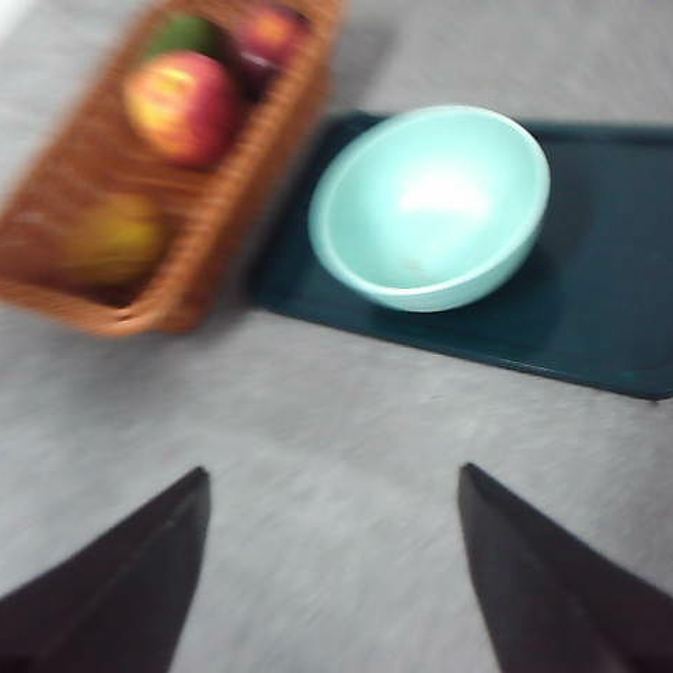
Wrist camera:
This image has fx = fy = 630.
| the wicker basket near (93,157) distance (gripper tips) | 17.7 inches. |
| tool-frame up/down offset to the bowl near (426,209) | 0.1 inches up. |
| the black plate near (610,304) forward distance from tips along the tool axis | 8.1 inches. |
